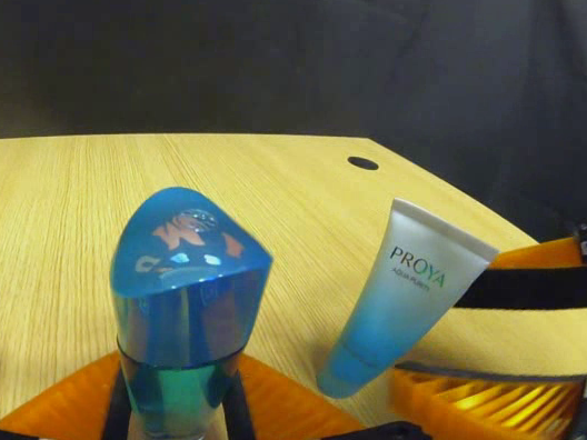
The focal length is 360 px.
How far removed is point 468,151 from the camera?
1.017 meters

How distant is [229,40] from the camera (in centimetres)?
48.1

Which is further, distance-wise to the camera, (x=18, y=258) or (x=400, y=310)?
(x=18, y=258)

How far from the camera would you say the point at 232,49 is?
1.620 feet

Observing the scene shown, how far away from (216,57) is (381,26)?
0.356 meters

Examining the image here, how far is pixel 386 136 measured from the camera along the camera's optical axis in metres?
0.794

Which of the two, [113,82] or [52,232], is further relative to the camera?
[113,82]

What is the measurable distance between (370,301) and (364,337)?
0.023 meters

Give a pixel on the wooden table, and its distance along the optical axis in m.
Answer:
(26,235), 0.253 m

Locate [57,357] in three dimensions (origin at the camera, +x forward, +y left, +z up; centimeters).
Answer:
(16.8, 13.6, -10.2)

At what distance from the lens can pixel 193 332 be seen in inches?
3.16

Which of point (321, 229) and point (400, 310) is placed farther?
point (321, 229)

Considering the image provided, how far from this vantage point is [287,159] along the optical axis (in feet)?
1.820

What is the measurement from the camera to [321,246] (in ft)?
1.190

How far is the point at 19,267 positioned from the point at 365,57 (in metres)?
0.682

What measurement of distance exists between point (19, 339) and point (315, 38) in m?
0.629

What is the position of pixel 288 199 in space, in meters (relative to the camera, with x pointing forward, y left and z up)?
(0.439, 0.006, 0.028)

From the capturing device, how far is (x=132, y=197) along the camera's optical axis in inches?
14.08

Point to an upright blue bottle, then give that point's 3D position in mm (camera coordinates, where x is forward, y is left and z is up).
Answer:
(181, 313), at (75, 24, -25)
